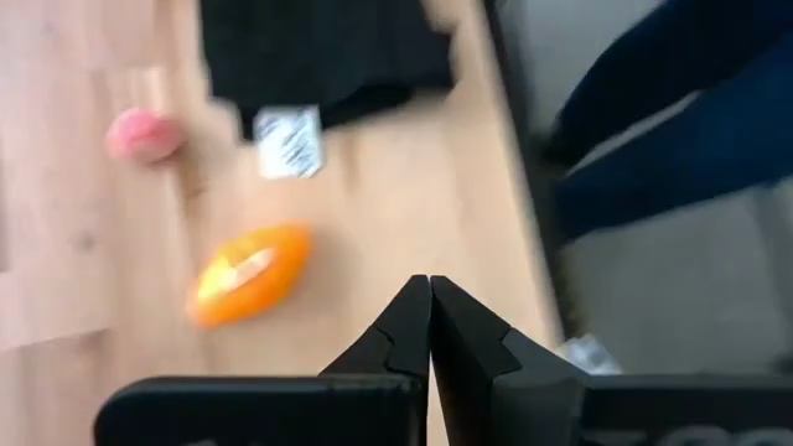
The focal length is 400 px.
**Question:** If the white tag seen at x=288, y=129 tows the pink ball behind it, which way is the pair heading in the image, left or right?
**Answer:** right

**Question:** If the robot shifts sideways to the camera's right, does it go toward or away from the pink ball?
**Answer:** away from

